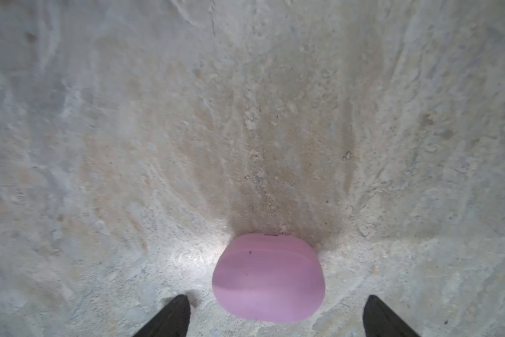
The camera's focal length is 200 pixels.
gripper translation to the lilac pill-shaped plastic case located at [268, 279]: 0cm left, 0cm up and 1cm forward
